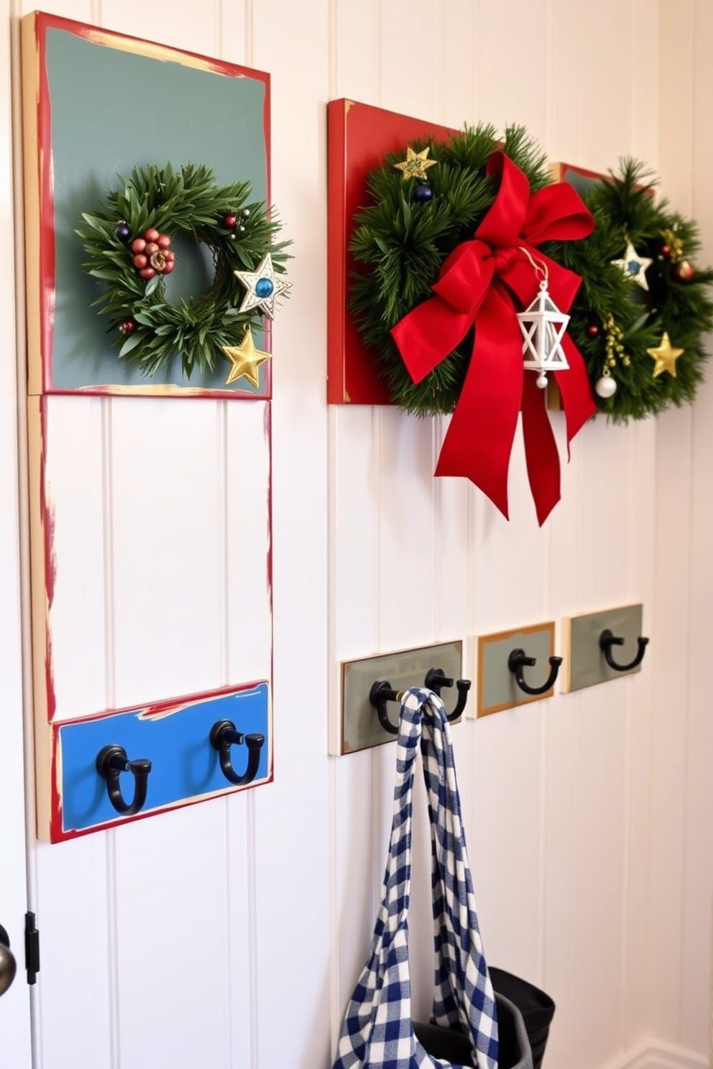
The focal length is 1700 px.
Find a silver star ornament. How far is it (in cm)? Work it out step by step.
Pixel: (262, 287)
Edge pixels: (259, 308), (267, 252)
Size in the image = √((267 − 259)² + (308 − 252)²) = 57 px
Real size ≈ 5.5 cm
Distance from the camera = focal length × real size / size in the image = 1700 × 5.5 / 57 = 164.0 cm
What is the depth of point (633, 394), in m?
2.198
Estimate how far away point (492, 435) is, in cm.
192.5
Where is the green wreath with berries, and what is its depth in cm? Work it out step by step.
Pixel: (152, 258)
Edge pixels: (137, 168), (233, 379)
Size in the image = √((233 − 137)² + (379 − 168)²) = 232 px
Real size ≈ 22.4 cm
Distance from the camera = focal length × real size / size in the image = 1700 × 22.4 / 232 = 164.1 cm
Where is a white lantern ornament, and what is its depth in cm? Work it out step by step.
Pixel: (543, 335)
Edge pixels: (540, 267), (544, 387)
Size in the image = √((544 − 540)² + (387 − 267)²) = 120 px
Real size ≈ 13.9 cm
Distance from the camera = focal length × real size / size in the image = 1700 × 13.9 / 120 = 196.9 cm
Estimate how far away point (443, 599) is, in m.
2.058
